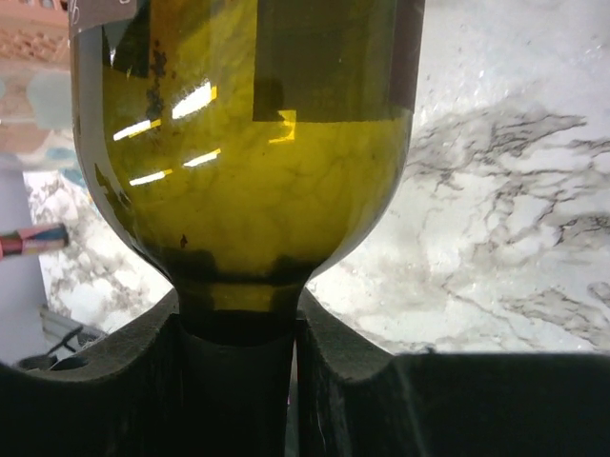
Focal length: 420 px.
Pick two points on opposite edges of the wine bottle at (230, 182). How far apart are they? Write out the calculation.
True span ≈ 6.7 cm
Opposite edges: (87, 182), (397, 182)
Apparent span = 397 − 87 = 310 px
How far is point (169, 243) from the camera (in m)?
0.083
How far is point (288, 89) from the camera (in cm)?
7.0
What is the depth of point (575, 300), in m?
0.204
